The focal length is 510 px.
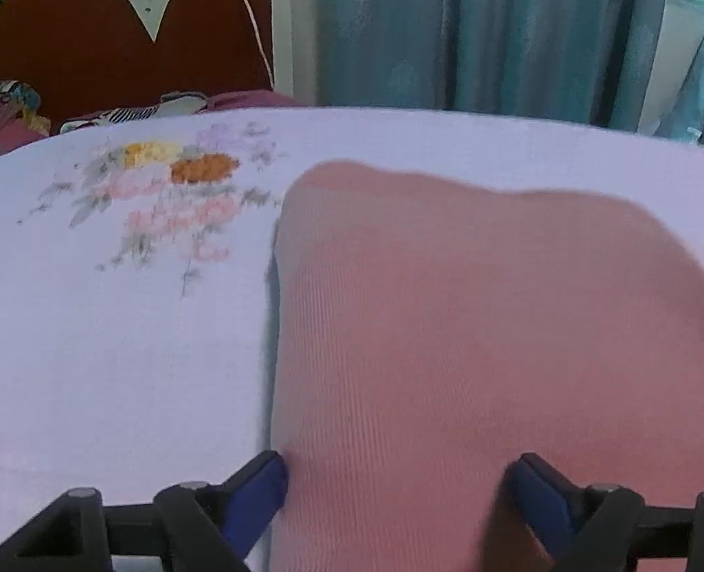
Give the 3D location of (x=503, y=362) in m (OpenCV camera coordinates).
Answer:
(0.053, 0.027, 0.173)

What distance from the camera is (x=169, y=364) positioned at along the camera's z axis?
207 millimetres

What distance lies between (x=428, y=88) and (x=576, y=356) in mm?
1219

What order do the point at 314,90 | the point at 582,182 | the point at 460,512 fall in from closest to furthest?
the point at 460,512
the point at 582,182
the point at 314,90

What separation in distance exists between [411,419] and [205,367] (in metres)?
0.097

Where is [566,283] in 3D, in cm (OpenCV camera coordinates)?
(9.5, -0.3, 21.4)

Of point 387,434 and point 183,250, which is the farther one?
point 183,250

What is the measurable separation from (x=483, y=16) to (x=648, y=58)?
447 mm

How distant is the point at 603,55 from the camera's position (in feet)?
3.712

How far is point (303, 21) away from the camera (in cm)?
125.7

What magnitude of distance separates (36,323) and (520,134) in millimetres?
412

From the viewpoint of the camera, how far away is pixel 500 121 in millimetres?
466

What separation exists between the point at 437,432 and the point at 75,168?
0.391 meters

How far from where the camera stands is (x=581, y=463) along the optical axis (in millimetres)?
145

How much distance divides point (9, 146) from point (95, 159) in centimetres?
99.4

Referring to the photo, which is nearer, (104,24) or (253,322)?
(253,322)

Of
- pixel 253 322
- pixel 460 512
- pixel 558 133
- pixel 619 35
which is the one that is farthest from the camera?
pixel 619 35

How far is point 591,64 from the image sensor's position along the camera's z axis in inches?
45.24

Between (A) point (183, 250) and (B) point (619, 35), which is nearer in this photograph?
(A) point (183, 250)

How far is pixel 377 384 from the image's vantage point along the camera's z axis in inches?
6.31

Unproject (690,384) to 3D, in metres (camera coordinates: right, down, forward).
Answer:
(0.138, 0.037, 0.173)

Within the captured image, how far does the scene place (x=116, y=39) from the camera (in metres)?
1.246

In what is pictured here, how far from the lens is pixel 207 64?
129.6 centimetres
